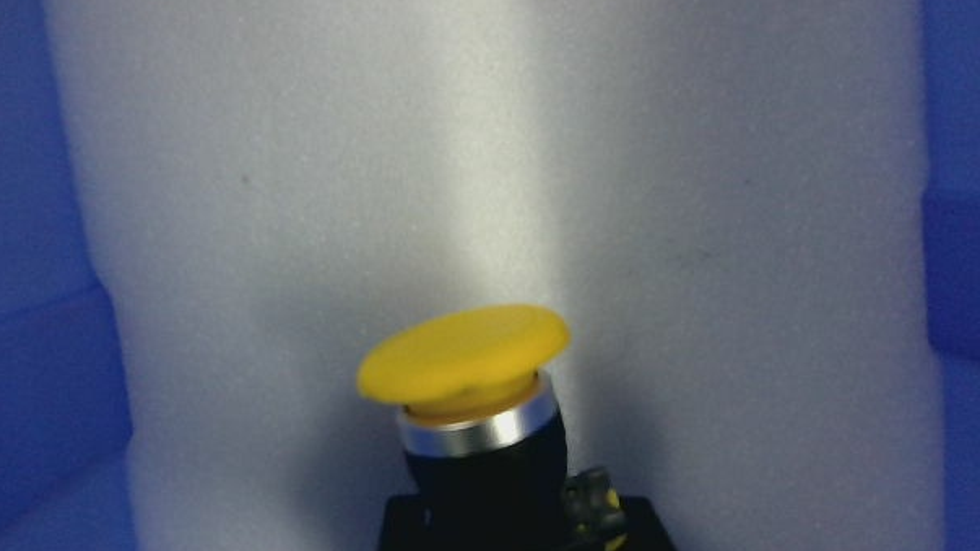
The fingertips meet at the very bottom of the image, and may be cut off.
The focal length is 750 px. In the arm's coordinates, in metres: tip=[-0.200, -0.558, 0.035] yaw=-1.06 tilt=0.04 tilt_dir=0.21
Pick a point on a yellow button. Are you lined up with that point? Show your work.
Yellow button: at (457, 364)
Going straight down, the gripper lands at: (520, 548)
Error right in the picture: about -0.013 m
Error up in the picture: about 0.043 m
Picture right, in the arm's axes = (cos(yaw), sin(yaw)) = (cos(-1.06), sin(-1.06)) = (0.489, -0.872)
Picture up, in the arm's axes = (-sin(yaw), cos(yaw)) = (0.872, 0.489)
Move = error right * picture right + error up * picture up = -0.013 * (0.489, -0.872) + 0.043 * (0.872, 0.489) = (0.031, 0.032) m
Target = tip + move = (-0.200, -0.558) + (0.031, 0.032) = (-0.169, -0.526) m
Length of the move = sqrt(0.031^2 + 0.032^2) = 0.045 m
Lined up (within 0.02 m)? 0.045 >= 0.02, so no
